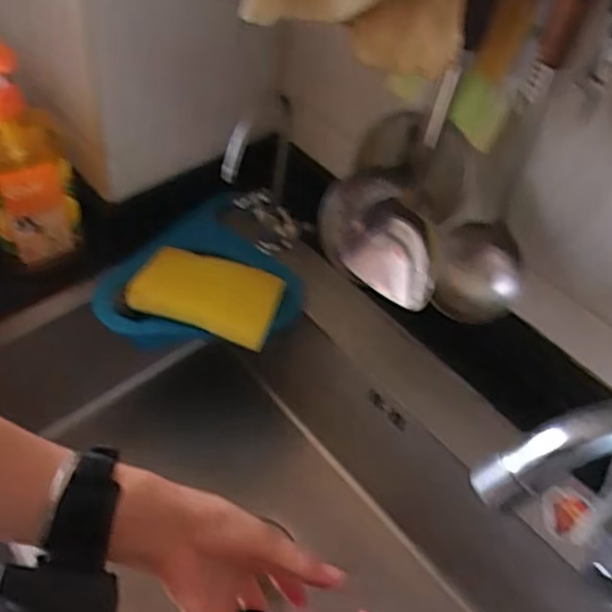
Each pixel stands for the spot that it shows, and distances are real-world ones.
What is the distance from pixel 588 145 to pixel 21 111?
0.54 meters

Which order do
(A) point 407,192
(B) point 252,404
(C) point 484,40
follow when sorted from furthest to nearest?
(B) point 252,404
(A) point 407,192
(C) point 484,40

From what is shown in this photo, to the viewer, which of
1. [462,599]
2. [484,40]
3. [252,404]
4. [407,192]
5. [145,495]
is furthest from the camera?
[252,404]

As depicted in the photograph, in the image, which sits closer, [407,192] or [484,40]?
[484,40]

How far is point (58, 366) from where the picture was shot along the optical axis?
858 mm

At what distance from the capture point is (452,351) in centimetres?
73.1

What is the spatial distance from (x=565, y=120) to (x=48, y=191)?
50.8 centimetres

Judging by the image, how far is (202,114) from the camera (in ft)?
2.67

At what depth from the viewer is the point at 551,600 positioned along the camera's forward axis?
0.63 m

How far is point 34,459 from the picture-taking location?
40.3 cm

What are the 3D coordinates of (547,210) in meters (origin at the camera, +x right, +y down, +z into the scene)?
(0.214, -0.085, 0.596)

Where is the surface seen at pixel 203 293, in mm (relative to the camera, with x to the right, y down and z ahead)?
(-113, -15, 721)

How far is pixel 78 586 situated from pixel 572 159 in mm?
487

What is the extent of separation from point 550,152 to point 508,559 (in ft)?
1.31

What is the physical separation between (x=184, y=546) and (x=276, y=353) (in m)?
0.46

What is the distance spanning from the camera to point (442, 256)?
1.896 feet

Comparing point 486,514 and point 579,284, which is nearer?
point 579,284

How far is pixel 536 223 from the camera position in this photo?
61.1 cm

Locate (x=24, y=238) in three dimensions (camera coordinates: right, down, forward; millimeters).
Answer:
(-314, -75, 711)

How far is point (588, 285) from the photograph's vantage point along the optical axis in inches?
24.69

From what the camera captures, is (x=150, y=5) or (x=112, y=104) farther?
(x=112, y=104)

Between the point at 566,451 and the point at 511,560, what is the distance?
1.229 ft

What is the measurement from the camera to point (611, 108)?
50.8 cm
